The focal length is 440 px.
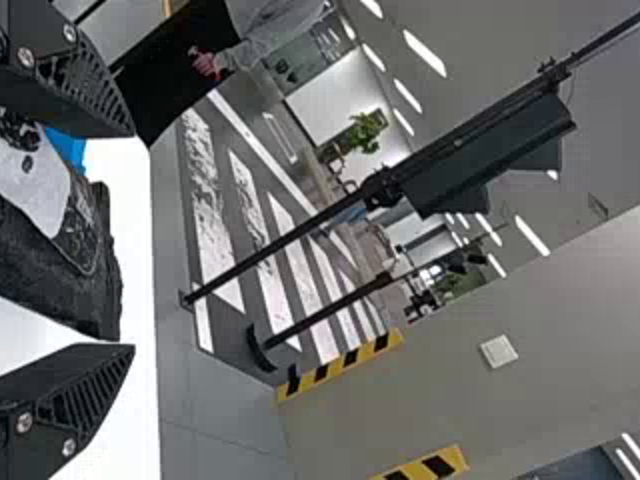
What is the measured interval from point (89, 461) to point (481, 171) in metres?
1.815

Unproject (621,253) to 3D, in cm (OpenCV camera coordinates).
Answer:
(135.4, 5.8, 206.8)

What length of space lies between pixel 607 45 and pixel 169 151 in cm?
255.5

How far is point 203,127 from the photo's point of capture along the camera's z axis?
4.130 metres

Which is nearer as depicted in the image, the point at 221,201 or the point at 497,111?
the point at 497,111

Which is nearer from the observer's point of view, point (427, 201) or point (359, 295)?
point (427, 201)

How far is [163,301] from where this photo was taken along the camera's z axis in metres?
1.989

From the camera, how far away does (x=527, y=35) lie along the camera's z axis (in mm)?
3807

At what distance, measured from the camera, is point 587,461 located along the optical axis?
950.4cm

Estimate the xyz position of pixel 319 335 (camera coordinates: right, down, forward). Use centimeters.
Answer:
(-1.8, 86.3, 396.8)

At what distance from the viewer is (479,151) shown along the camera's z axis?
1.888 metres

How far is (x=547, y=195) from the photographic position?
5323 millimetres

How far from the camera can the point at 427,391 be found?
212.6 cm

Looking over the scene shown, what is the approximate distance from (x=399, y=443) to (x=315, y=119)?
739.5 cm

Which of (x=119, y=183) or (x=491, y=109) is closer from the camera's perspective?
(x=119, y=183)

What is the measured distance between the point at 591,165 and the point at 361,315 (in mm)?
3286

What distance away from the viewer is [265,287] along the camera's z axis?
3315 millimetres
